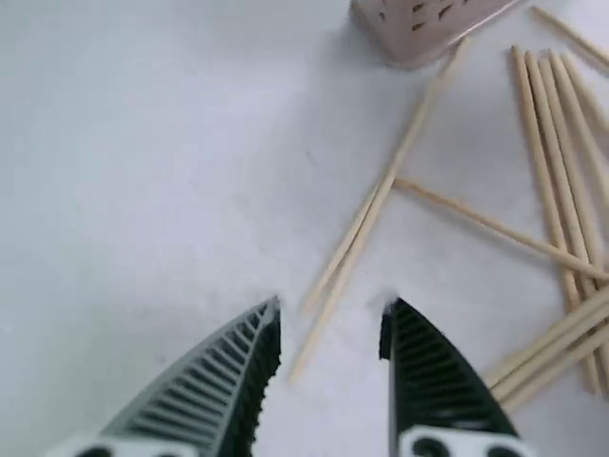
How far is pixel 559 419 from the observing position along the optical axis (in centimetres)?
20.5

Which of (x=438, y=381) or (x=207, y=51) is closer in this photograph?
(x=438, y=381)

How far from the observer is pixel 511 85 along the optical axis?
0.797 ft

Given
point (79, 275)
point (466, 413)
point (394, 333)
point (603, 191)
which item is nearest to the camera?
point (466, 413)

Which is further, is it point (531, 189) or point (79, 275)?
point (79, 275)

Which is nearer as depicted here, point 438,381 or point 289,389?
point 438,381

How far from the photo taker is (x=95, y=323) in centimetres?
27.4

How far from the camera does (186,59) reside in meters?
0.299

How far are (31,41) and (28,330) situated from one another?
22.3cm

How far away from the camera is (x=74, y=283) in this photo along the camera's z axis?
284 millimetres

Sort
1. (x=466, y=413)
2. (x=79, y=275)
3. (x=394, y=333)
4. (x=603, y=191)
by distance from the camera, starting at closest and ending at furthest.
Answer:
(x=466, y=413), (x=394, y=333), (x=603, y=191), (x=79, y=275)

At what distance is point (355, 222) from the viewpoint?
0.247m

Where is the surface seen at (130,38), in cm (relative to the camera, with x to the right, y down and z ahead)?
(-12.7, -13.8, 31.4)

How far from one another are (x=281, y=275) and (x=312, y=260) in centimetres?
2.1

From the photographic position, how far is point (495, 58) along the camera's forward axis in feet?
0.814

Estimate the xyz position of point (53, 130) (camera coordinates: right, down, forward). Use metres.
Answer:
(-0.183, -0.071, 0.314)

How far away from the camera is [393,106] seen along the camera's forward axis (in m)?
0.257

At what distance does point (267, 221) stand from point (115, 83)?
0.520 feet

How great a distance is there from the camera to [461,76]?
251mm

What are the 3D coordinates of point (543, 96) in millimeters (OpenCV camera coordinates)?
(131, -72, 236)

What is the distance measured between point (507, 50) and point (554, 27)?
28mm

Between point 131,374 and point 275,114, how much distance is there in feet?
0.601

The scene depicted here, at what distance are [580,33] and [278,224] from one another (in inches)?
7.94
